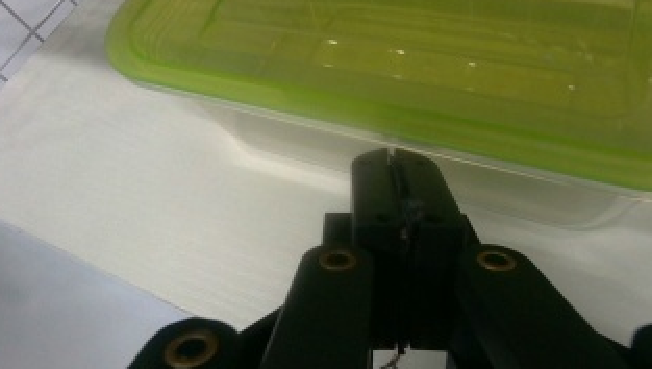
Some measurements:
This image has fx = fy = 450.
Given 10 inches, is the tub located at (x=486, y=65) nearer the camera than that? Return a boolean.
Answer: True
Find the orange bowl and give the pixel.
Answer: There isn't an orange bowl in this view.
